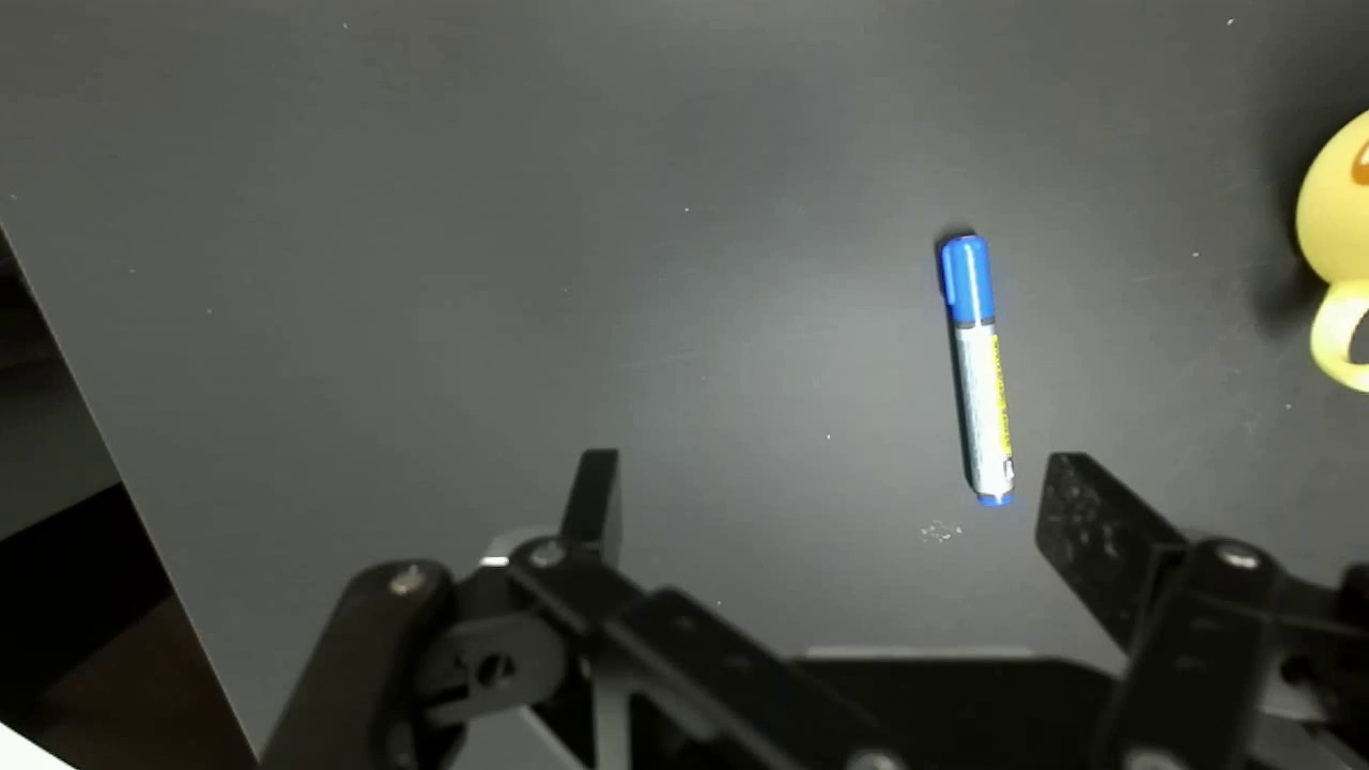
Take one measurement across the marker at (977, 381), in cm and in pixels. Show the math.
Physical size ≈ 13.2 cm
Opposite edges: (959, 234), (992, 504)
Apparent size = sqrt((992 - 959)^2 + (504 - 234)^2) = 272 px
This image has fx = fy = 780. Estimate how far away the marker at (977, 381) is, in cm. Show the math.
Distance = focal length * physical size / apparent size = 780 * 13.2 / 272 = 37.9 cm
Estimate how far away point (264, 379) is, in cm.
40.8
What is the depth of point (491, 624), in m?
0.111
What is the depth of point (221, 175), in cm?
37.9
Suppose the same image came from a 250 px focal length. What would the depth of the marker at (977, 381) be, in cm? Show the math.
Distance = focal length * physical size / apparent size = 250 * 13.2 / 272 = 12.1 cm
